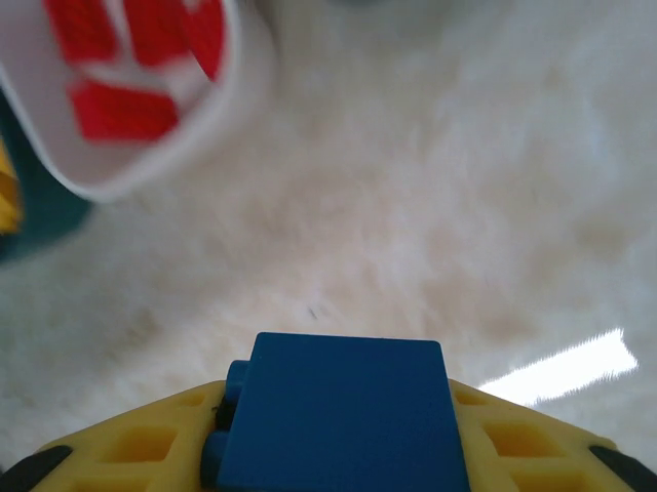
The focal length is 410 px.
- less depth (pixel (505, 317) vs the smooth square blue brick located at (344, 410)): smooth square blue brick located at (344, 410)
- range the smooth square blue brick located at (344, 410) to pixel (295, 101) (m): 0.219
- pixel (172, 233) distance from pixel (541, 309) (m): 0.256
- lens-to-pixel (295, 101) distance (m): 0.252
